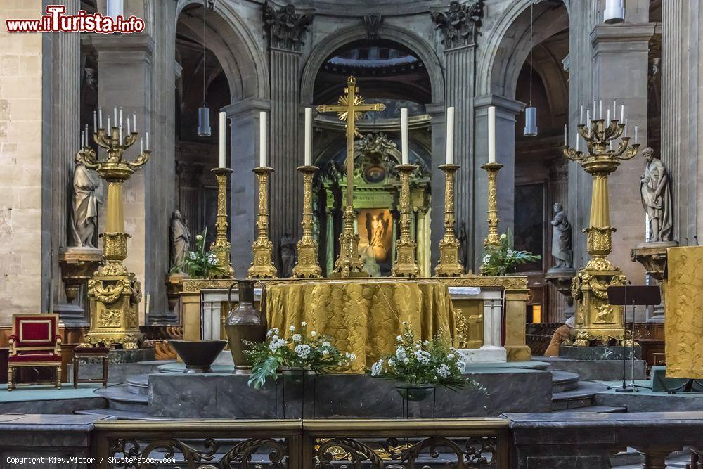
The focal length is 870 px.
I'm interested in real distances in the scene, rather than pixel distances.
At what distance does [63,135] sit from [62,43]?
1340mm

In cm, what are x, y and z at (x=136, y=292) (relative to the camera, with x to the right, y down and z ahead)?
(-287, 78, 1167)

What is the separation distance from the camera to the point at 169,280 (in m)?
17.3

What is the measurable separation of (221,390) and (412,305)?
178cm

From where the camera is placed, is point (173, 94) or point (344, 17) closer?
point (173, 94)

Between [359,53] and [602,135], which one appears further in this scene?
[359,53]

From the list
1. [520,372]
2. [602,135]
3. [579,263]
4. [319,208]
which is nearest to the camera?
[520,372]

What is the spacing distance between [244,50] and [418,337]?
52.7 ft

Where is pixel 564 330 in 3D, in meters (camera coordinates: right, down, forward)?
(3.19, 1.45, 13.11)

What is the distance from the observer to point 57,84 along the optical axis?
12453mm

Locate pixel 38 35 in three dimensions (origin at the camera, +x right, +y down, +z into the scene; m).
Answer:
(-4.26, -2.70, 11.86)

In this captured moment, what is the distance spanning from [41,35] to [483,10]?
1326cm

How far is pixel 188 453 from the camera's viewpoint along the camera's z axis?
4.03 m

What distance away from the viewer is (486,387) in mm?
7297

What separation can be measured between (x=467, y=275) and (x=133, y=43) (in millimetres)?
9083

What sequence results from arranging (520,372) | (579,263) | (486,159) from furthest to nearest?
(486,159), (579,263), (520,372)

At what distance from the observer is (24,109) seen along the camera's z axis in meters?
11.8

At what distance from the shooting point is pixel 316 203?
28.5 metres

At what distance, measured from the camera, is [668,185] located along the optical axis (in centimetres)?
1315

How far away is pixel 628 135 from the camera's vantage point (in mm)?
16156

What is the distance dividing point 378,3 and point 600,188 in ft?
47.3

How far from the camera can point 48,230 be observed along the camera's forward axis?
39.4 ft

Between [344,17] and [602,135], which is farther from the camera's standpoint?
[344,17]
